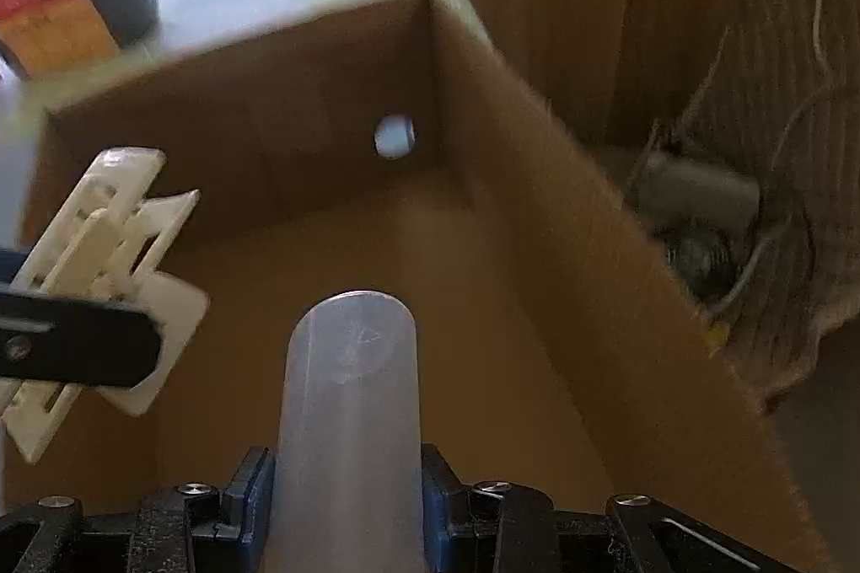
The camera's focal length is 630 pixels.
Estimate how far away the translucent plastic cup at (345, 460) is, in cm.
12.2
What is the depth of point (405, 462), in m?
0.12
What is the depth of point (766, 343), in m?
0.62
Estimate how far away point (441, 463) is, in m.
0.12
